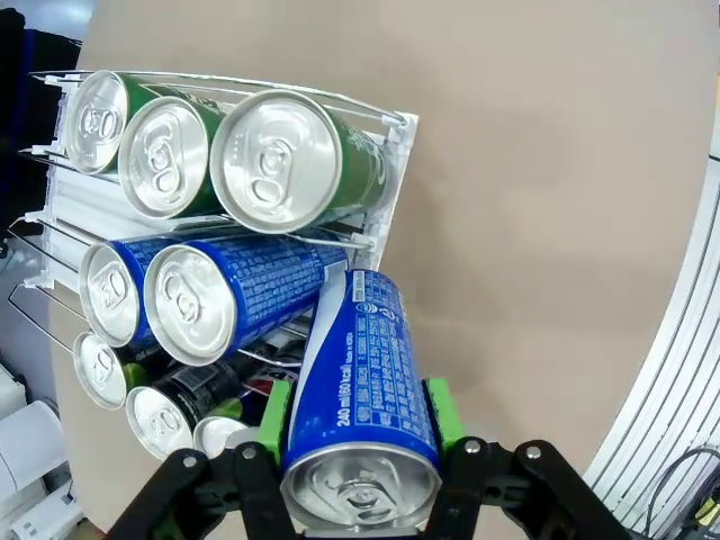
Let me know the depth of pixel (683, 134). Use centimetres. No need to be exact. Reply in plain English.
Pixel (683, 134) lies at roughly 21cm from the camera.
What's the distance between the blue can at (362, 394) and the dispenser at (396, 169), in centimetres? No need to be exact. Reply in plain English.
Straight-line distance, the blue can at (362, 394) to the dispenser at (396, 169): 18cm.
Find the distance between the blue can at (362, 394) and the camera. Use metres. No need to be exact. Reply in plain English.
The blue can at (362, 394) sits 0.11m from the camera.
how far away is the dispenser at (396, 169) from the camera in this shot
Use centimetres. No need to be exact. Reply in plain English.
The distance from the camera to the dispenser at (396, 169) is 26cm.
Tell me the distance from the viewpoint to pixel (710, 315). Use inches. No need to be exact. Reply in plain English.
Relative to the camera, pixel (710, 315) sits at a depth of 13in.
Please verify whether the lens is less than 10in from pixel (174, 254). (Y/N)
Y.
